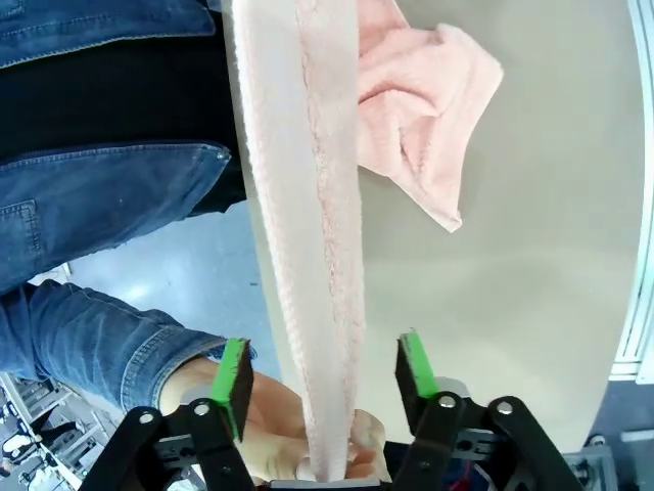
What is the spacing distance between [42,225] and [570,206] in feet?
2.06

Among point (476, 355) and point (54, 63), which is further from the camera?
point (476, 355)

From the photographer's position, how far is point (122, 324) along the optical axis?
28.7 centimetres

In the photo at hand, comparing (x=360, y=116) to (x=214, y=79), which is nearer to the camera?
(x=360, y=116)

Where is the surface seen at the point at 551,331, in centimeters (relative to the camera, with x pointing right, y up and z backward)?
(33.2, -11.9, -47.0)

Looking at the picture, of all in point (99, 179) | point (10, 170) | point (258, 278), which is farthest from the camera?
point (258, 278)

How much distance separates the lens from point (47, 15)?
0.858 ft

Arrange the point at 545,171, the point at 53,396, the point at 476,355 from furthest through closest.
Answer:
the point at 53,396, the point at 476,355, the point at 545,171

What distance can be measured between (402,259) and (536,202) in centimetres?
20.6

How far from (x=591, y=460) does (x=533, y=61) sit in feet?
6.28

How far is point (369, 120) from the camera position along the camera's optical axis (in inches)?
15.95

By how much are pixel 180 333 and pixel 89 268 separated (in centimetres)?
271.3

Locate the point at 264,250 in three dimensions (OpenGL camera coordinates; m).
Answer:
(-0.103, 0.002, -0.611)

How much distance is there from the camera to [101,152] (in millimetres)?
349

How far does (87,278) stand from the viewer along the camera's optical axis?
2.46 meters

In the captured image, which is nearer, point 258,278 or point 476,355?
point 476,355

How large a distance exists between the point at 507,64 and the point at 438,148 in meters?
0.14

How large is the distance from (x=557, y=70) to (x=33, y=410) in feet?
17.94

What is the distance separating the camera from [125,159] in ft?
1.23

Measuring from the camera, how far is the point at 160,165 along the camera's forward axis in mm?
421

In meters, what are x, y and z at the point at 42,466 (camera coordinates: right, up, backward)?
(-3.158, -2.397, -2.722)

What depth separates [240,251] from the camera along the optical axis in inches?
68.86

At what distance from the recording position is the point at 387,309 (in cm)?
56.1
